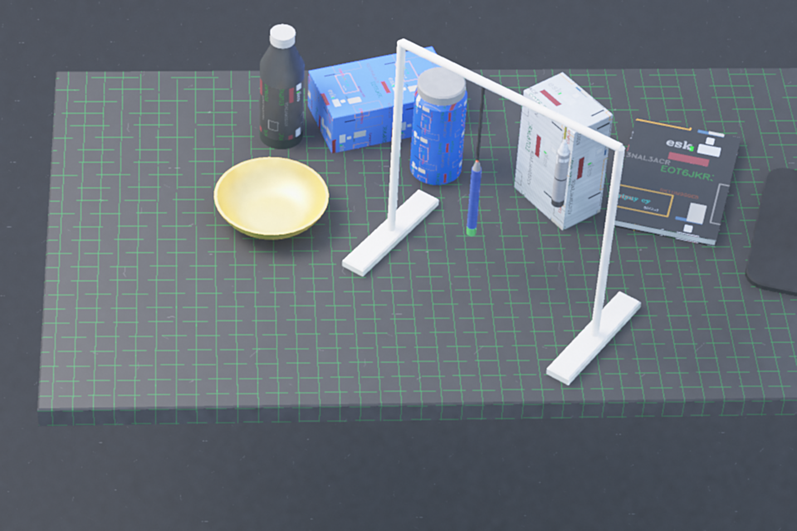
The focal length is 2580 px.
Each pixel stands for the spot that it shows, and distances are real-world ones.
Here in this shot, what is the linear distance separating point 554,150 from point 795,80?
1.486ft

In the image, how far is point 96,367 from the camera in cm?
296.9

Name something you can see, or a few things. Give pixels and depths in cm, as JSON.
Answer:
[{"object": "bowl", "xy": [271, 197], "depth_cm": 318.2}, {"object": "marker", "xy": [560, 175], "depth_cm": 289.5}]

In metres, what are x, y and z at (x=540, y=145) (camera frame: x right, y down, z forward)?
(0.172, -0.146, 3.130)

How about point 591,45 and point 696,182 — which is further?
point 591,45

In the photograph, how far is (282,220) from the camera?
3.154m

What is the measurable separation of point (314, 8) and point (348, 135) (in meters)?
1.394

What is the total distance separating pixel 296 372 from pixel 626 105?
642 mm

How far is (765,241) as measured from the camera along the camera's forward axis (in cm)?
315.4

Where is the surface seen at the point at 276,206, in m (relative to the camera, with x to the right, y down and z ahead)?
(-0.150, -0.073, 3.171)

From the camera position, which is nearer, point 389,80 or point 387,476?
point 389,80

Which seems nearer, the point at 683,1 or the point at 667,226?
the point at 667,226

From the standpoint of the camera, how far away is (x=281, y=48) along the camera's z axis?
315.7 cm

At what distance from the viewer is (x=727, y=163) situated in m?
3.253

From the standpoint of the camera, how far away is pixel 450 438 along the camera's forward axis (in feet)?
12.712

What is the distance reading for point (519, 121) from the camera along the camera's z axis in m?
3.311

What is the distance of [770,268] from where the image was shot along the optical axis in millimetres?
3121

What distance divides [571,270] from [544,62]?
1.446 metres
